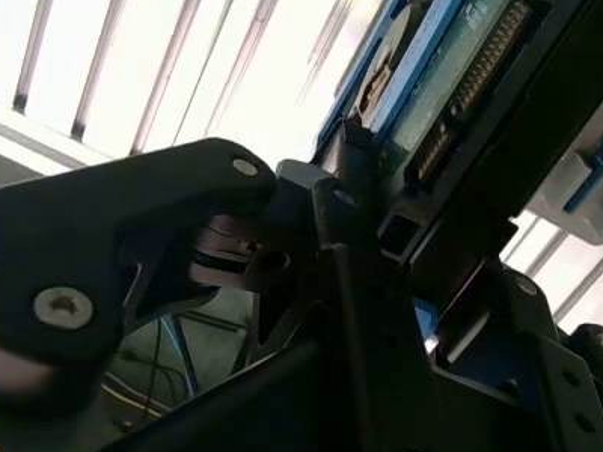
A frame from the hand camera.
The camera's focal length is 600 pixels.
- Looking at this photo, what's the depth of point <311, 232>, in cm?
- About 11.0 centimeters.
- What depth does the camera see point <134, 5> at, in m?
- About 0.369 meters.
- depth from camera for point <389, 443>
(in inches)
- About 2.6 inches.
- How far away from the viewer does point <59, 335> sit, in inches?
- About 2.7 inches.
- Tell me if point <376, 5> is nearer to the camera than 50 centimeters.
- Yes.
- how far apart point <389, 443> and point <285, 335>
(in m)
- About 0.037 meters.
